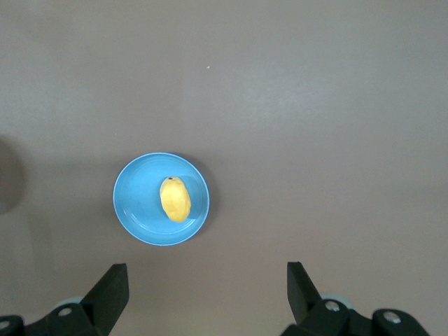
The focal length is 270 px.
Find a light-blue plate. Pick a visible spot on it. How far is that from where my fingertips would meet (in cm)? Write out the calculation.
Where the fingertips would meet: pixel (207, 267), depth ≈ 16.4 cm
Light-blue plate: pixel (137, 204), depth ≈ 57.0 cm
Forward = object depth − fingertip depth = 57.0 − 16.4 = 40.6 cm
Right of the fingertips ≈ -17.5 cm
Down from the fingertips ≈ 1.5 cm
Total distance = √(forward² + right² + down²) = √(40.6² + (-17.5)² + 1.5²) = 44.2 cm
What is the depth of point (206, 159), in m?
0.559
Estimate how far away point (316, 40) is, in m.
0.518
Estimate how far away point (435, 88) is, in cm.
52.8
